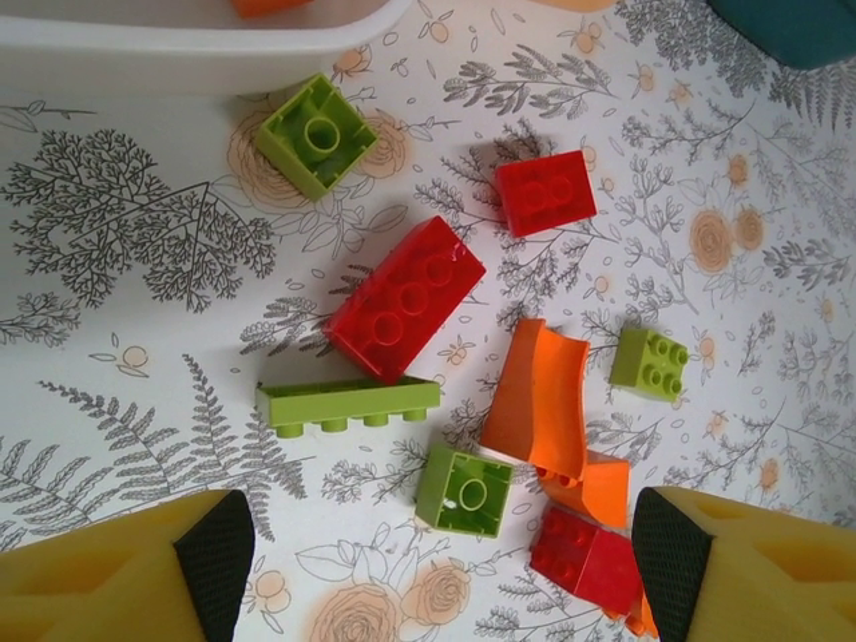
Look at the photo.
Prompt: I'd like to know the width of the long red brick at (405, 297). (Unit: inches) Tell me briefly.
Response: The long red brick at (405, 297): about 1.3 in.

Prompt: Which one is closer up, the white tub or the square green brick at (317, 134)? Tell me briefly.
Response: Pretty sure it's the white tub.

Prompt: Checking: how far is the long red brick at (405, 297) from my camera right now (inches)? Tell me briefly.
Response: 8.0 in.

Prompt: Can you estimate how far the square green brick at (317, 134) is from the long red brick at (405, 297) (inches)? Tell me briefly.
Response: Just about 2.7 in.

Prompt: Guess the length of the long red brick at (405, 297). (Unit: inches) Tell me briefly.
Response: around 2.6 in

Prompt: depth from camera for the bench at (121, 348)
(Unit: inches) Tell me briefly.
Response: It's 7.0 in away.

